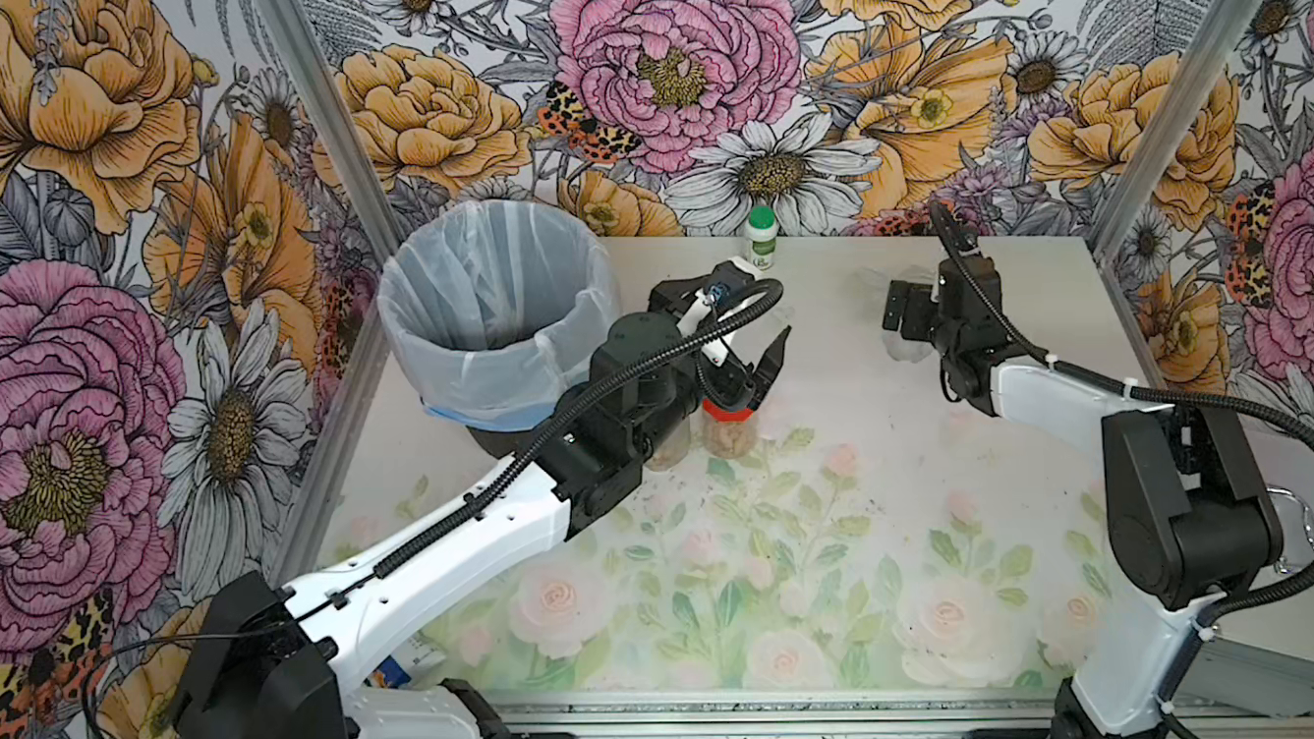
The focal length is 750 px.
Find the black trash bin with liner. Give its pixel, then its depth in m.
(493, 312), 0.982 m
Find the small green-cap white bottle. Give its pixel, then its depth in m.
(763, 222), 1.149 m
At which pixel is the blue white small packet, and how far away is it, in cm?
(387, 674), 78.7 cm
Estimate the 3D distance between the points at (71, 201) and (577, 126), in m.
0.600
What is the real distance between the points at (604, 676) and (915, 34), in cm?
87.7
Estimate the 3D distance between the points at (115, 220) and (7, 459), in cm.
22.9
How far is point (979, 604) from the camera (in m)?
0.867
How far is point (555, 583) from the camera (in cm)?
87.8
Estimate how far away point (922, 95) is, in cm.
106.5
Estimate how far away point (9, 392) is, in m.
0.592
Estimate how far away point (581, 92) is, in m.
1.062
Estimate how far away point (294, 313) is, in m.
0.995
